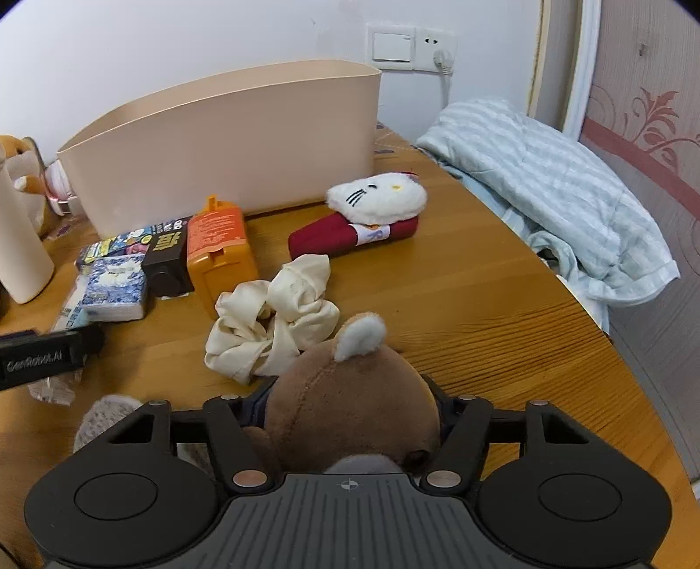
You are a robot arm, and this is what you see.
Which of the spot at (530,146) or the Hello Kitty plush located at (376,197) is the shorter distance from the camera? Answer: The Hello Kitty plush located at (376,197).
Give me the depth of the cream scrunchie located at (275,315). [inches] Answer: Approximately 6.4 inches.
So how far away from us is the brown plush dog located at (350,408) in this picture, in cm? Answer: Approximately 8.2 centimetres.
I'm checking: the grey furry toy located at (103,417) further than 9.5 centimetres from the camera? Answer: Yes.
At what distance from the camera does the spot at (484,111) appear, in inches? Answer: Approximately 15.4 inches.
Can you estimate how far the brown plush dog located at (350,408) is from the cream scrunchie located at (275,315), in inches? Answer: Approximately 3.6 inches.
